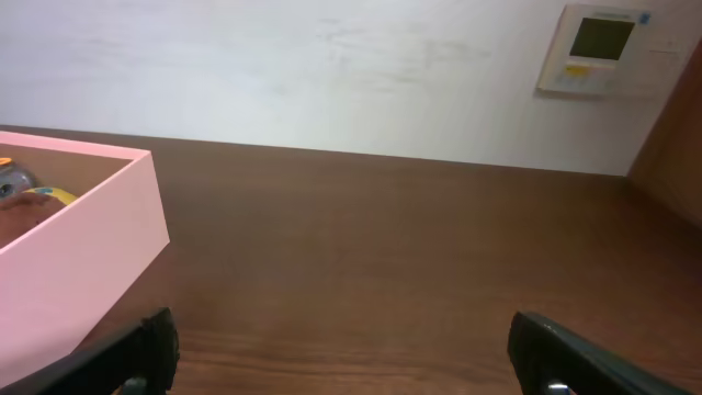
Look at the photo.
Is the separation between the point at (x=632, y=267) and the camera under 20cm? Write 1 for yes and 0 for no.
0
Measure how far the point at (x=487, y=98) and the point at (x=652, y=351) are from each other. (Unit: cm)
39.6cm
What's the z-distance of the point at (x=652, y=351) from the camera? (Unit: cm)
Approximately 31.5cm.
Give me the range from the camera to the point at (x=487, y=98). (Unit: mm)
Estimated at 572mm.
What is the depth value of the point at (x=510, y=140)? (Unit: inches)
24.1in or so.
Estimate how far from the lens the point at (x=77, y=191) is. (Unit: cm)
Somewhere near 35.2cm.
